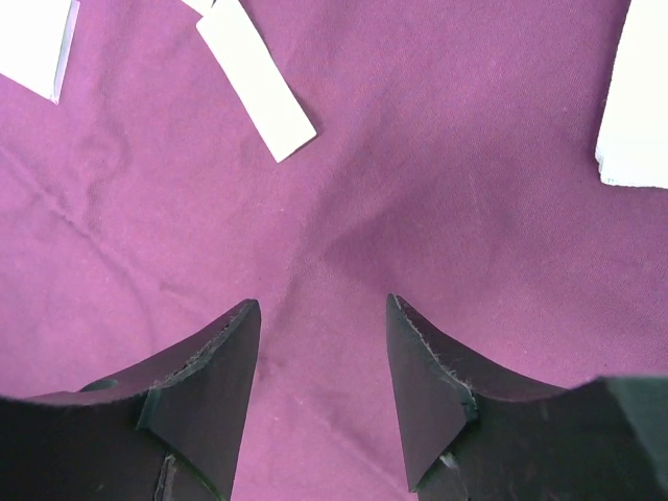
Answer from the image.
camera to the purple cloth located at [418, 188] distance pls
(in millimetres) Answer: 180
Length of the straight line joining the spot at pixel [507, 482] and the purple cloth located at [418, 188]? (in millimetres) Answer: 141
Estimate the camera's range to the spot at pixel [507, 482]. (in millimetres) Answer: 51
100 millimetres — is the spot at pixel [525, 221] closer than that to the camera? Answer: no
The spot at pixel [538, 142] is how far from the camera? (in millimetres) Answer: 164
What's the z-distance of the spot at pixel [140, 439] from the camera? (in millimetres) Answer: 59
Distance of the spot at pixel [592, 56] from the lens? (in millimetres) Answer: 152
